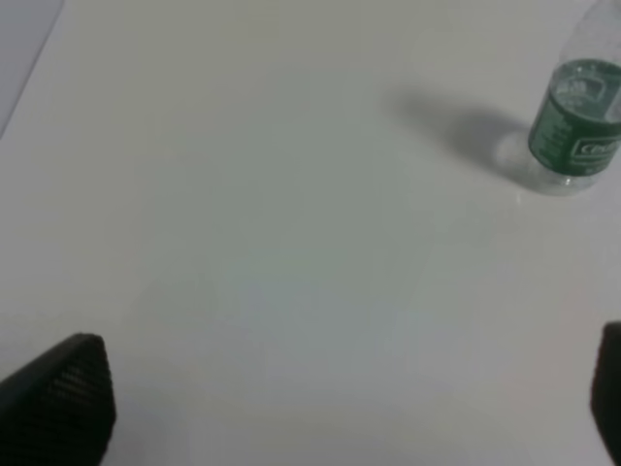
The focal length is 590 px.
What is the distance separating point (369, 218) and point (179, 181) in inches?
5.60

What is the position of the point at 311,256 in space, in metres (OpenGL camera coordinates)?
(-0.003, -0.013, -0.392)

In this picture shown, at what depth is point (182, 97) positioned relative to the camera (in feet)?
1.602

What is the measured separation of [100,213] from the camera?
0.414 metres

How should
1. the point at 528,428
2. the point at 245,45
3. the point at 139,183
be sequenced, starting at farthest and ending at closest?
the point at 245,45
the point at 139,183
the point at 528,428

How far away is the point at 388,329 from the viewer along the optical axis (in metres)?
0.360

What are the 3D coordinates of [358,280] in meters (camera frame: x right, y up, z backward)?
(0.028, -0.028, -0.382)

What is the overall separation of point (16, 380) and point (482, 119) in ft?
1.408

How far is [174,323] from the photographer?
0.361 meters

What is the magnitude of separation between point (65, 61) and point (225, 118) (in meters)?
0.163

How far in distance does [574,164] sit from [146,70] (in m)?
0.351

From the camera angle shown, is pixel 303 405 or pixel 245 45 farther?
pixel 245 45

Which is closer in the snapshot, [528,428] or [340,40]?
[528,428]

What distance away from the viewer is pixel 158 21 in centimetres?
55.2

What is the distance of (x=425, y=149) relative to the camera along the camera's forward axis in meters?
0.451

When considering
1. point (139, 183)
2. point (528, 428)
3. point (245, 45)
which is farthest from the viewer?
point (245, 45)

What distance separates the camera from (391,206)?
41.9 cm

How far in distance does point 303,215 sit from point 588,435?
8.64 inches

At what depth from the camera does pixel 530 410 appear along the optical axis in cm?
33.1

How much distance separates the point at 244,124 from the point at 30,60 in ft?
0.698

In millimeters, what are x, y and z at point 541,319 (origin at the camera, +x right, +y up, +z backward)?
(140, -51, -366)

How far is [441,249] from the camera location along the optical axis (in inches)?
15.64

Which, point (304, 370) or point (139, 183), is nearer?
point (304, 370)
